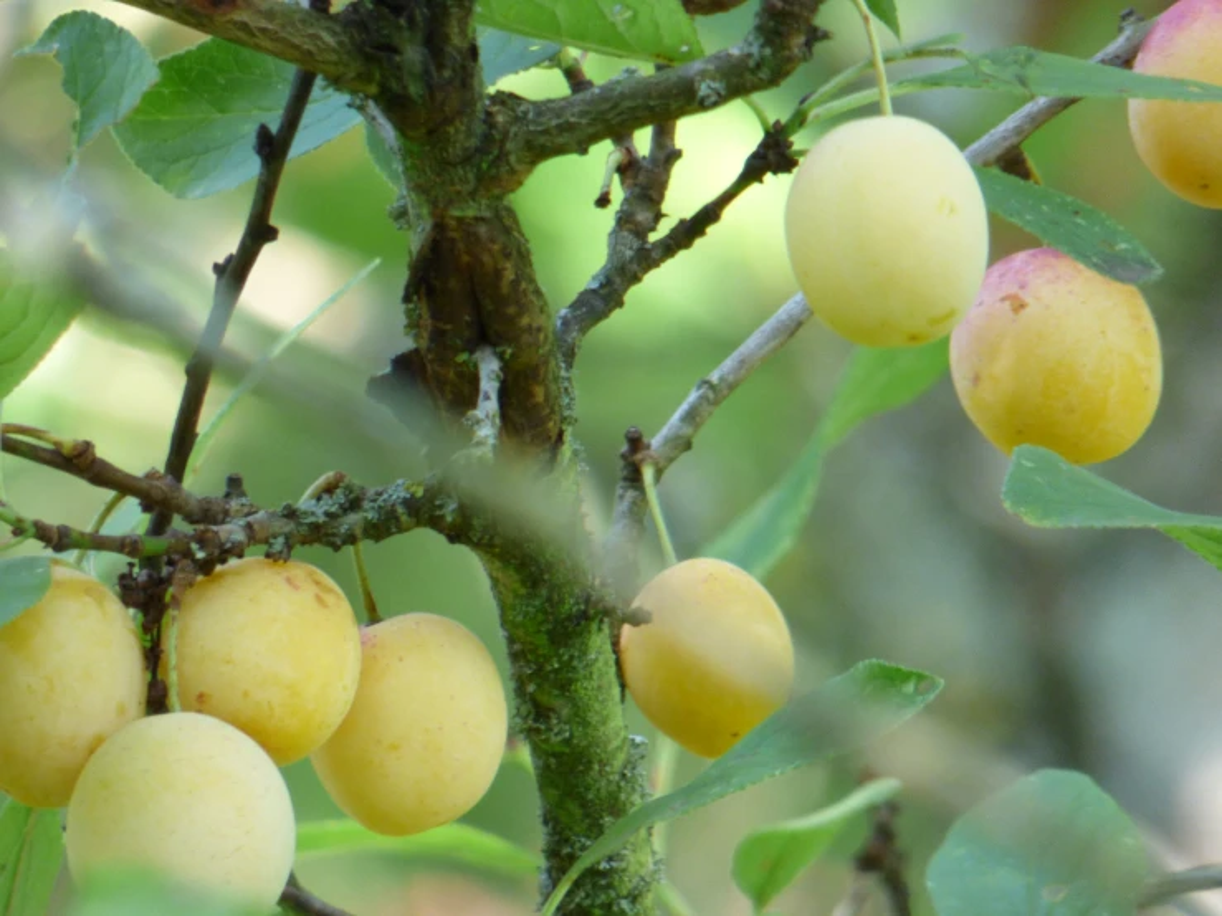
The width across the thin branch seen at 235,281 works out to 0.4 centimetres.
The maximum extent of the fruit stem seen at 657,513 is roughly 1.6 centimetres.
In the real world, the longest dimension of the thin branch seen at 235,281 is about 6.3 centimetres.
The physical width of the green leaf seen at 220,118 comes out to 2.3 centimetres.
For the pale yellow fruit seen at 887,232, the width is 2.7 centimetres.
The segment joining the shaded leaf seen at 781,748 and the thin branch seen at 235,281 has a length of 9.2 centimetres.
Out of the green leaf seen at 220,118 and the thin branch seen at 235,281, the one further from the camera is the green leaf.
